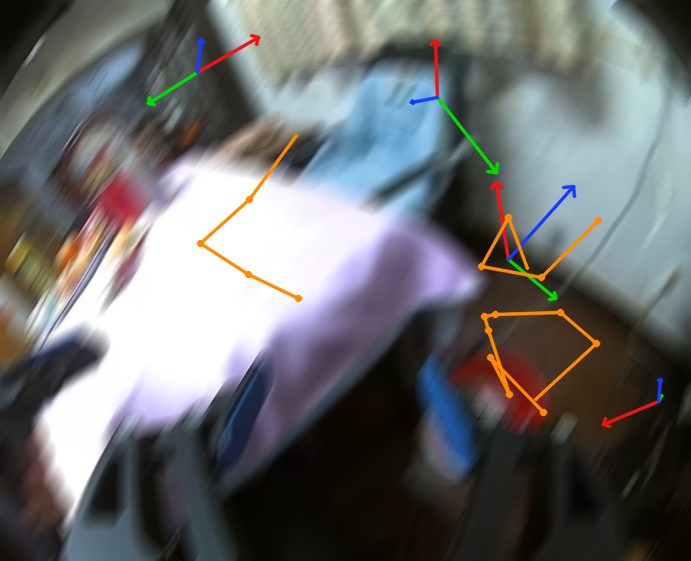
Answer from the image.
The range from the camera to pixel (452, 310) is 25.9 centimetres.
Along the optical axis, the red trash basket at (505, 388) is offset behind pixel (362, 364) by 24.9 centimetres.
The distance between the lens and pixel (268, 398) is 16.3 centimetres.
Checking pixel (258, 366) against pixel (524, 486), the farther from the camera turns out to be pixel (524, 486).
